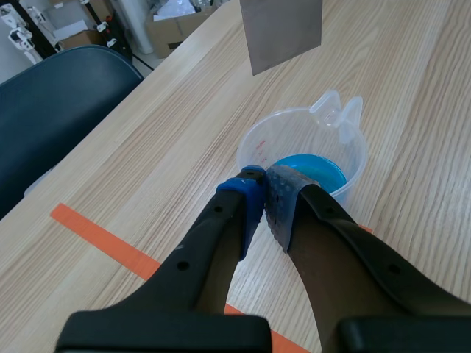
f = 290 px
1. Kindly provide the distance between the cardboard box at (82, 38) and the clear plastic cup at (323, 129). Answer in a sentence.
Measured point to point, the cardboard box at (82, 38) and the clear plastic cup at (323, 129) are 1870 millimetres apart.
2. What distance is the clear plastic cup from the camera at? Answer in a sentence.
Relative to the camera, the clear plastic cup sits at a depth of 244 millimetres.
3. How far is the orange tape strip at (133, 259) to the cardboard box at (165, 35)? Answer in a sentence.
A straight line from the orange tape strip at (133, 259) to the cardboard box at (165, 35) would be 1916 millimetres long.
